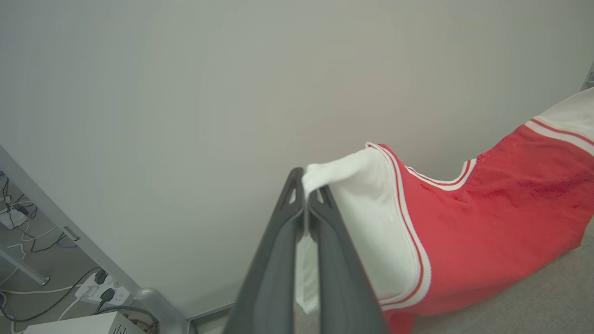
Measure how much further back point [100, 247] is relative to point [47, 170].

8.2 cm.

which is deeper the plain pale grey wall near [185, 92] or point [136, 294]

Point [136, 294].

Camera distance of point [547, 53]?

43.4 cm.

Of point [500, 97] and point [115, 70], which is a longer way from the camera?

Point [500, 97].

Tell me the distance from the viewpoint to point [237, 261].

49.1 cm.

